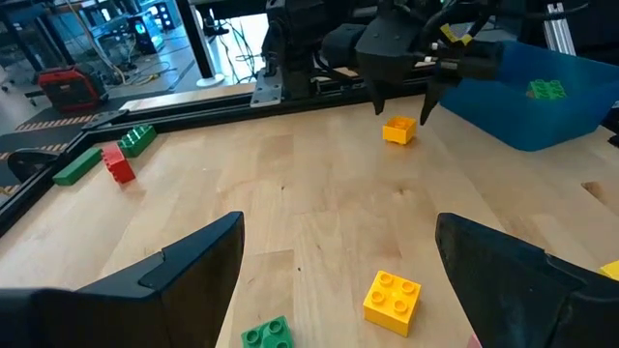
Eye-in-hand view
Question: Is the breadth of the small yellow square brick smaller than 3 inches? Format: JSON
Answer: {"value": true}

